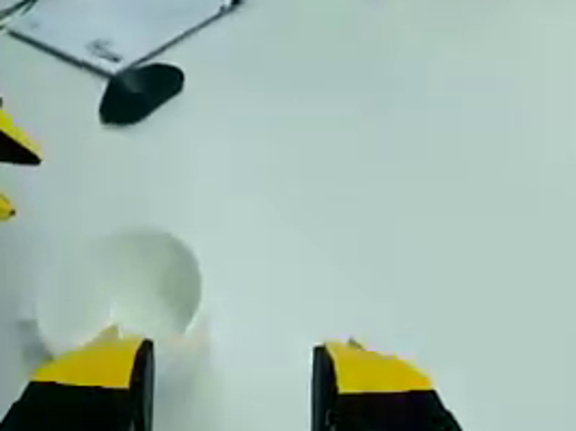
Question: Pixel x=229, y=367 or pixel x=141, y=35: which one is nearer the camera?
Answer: pixel x=229, y=367

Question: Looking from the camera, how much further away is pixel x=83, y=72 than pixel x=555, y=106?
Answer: 8.4 cm

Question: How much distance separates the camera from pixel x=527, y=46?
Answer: 51.6 cm

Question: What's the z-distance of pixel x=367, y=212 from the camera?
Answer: 35.5 cm

